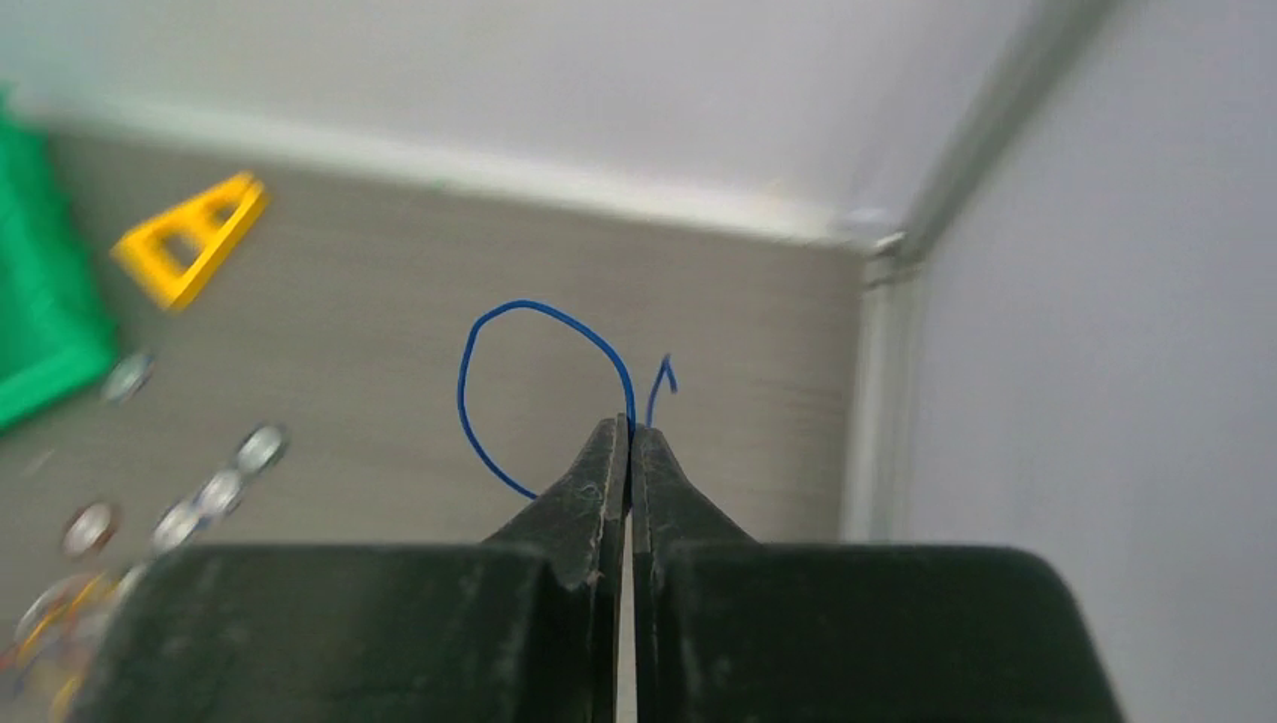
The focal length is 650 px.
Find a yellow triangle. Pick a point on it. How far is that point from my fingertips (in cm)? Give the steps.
Where the fingertips would meet: pixel (628, 437), depth ≈ 14.9 cm
Yellow triangle: pixel (232, 202), depth ≈ 62.9 cm
Forward = object depth - fingertip depth = 62.9 - 14.9 = 48.0 cm
Right of the fingertips ≈ -39.6 cm
Down from the fingertips ≈ -17.4 cm
Total distance = sqrt(forward^2 + right^2 + down^2) = sqrt(48.0^2 + (-39.6)^2 + (-17.4)^2) = 64.6 cm
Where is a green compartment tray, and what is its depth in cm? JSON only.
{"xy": [54, 323], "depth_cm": 54.7}
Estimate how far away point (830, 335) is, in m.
0.571
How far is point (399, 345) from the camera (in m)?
0.579
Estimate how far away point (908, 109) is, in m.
0.473
